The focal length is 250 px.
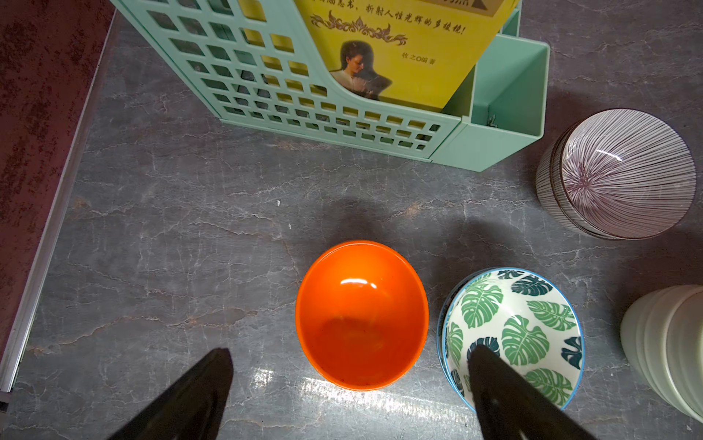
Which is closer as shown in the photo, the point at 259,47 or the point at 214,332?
the point at 259,47

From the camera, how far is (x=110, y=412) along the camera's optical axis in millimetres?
256

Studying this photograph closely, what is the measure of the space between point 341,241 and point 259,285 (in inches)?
4.02

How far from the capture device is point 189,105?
296mm

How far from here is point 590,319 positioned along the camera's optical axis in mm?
278

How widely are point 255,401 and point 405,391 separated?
0.160 meters

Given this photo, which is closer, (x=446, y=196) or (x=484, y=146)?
(x=484, y=146)

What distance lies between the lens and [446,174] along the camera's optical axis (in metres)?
0.293

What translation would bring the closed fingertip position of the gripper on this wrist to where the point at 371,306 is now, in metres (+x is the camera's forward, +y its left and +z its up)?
(0.151, -0.022, -0.032)

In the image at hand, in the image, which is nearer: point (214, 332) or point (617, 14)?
point (214, 332)

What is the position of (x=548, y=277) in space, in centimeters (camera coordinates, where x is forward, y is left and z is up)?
(28.2, -22.8, -6.3)

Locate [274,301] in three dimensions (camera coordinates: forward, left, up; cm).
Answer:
(27.2, 8.2, -8.6)

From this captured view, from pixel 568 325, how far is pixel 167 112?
0.466 metres

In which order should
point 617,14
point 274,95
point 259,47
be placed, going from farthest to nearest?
point 617,14, point 274,95, point 259,47

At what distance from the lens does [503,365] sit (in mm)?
81

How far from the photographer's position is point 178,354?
0.264m

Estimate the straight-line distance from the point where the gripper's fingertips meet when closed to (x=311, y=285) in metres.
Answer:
0.127

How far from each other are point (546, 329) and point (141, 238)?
42.8cm

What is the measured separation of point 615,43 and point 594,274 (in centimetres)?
28.0

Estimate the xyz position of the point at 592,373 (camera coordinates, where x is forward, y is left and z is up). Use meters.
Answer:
(0.271, -0.268, -0.160)

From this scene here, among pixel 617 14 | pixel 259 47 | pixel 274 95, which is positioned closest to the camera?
pixel 259 47

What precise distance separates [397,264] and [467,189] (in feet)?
0.460

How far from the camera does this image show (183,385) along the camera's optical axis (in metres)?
0.074

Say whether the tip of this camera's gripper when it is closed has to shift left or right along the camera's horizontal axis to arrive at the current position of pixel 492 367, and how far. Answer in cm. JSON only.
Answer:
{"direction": "right", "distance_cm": 4.7}

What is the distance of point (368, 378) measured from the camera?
0.201m

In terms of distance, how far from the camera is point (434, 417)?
26.3cm

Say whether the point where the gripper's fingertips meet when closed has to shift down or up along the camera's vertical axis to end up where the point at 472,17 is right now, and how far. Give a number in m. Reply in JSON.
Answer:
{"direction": "up", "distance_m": 0.156}
